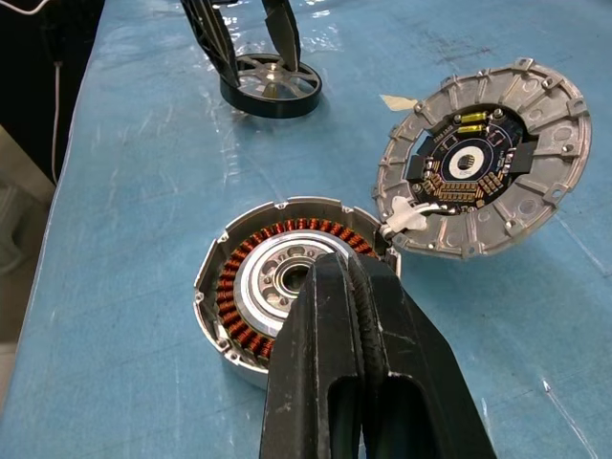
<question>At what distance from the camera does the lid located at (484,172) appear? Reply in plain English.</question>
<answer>The lid located at (484,172) has a depth from the camera of 15.8 cm.</answer>
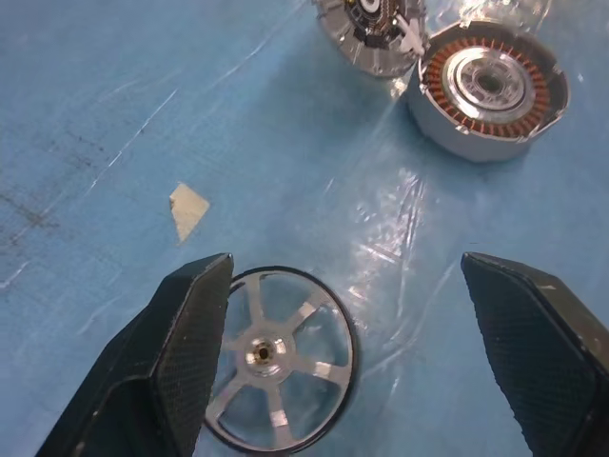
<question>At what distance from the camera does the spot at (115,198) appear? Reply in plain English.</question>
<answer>The spot at (115,198) has a depth from the camera of 23.0 cm.</answer>
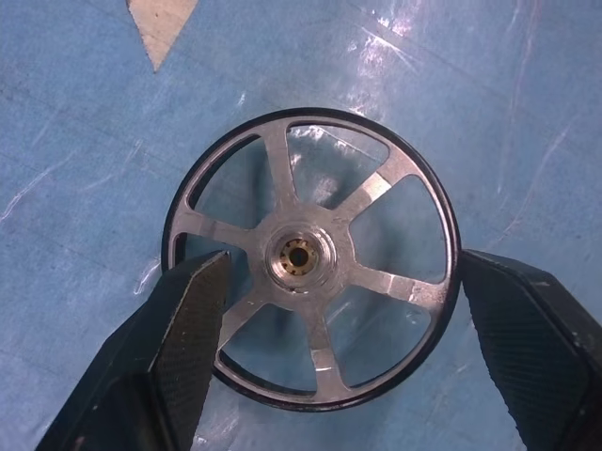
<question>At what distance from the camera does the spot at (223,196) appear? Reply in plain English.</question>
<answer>The spot at (223,196) has a depth from the camera of 13.2 cm.</answer>
